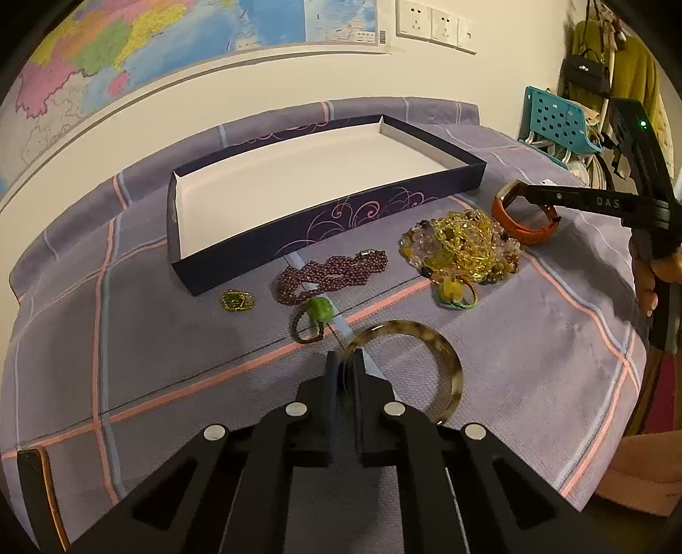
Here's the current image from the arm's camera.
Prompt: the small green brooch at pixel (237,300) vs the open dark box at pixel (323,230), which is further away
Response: The open dark box.

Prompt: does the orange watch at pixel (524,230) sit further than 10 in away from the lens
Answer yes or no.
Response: No.

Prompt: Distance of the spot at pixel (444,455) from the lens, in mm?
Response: 64 mm.

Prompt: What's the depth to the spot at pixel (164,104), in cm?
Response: 22.6 cm.

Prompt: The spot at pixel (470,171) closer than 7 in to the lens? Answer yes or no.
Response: No.

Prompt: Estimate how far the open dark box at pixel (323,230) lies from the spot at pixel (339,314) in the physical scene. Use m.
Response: 0.067 m.

